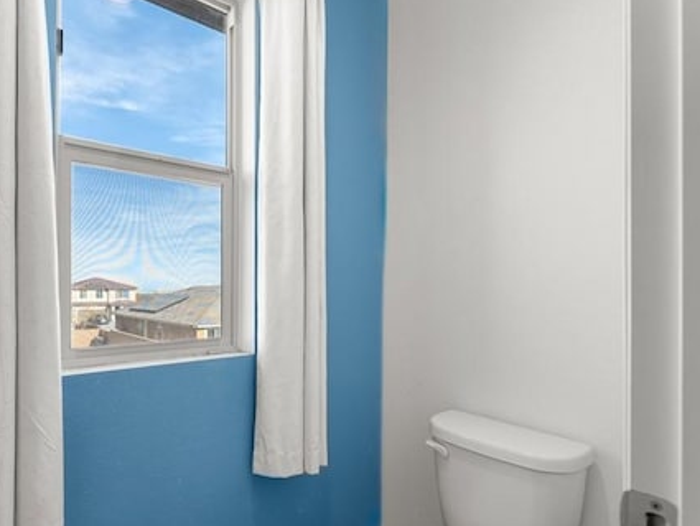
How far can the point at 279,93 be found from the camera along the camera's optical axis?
1440 mm

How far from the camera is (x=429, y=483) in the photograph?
1717mm

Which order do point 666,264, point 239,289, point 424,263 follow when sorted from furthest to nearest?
1. point 424,263
2. point 239,289
3. point 666,264

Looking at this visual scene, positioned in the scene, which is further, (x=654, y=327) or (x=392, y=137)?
(x=392, y=137)

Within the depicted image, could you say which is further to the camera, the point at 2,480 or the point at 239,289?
the point at 239,289

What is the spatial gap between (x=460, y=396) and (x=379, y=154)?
3.22 feet

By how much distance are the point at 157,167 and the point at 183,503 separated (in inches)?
39.0

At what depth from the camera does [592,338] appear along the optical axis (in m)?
1.42

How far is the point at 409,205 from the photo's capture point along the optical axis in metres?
1.85

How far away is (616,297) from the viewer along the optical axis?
139cm

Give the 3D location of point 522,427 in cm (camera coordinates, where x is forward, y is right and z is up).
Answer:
(150, 53, -52)

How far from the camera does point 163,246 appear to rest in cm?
132

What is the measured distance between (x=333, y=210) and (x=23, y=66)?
1041mm

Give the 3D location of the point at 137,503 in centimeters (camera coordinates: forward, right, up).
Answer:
(111, -57, -65)

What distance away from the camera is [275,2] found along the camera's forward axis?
1.46 meters

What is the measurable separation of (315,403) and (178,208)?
0.75 meters

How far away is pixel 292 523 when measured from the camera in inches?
59.7

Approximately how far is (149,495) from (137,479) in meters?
0.06

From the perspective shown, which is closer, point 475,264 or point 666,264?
point 666,264

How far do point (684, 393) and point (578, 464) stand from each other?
1.08 m

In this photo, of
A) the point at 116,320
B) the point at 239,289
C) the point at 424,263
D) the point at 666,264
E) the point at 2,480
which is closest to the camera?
the point at 666,264

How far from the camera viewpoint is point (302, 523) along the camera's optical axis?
155 centimetres

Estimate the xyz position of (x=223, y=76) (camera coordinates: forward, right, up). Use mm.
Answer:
(1525, -437, 626)
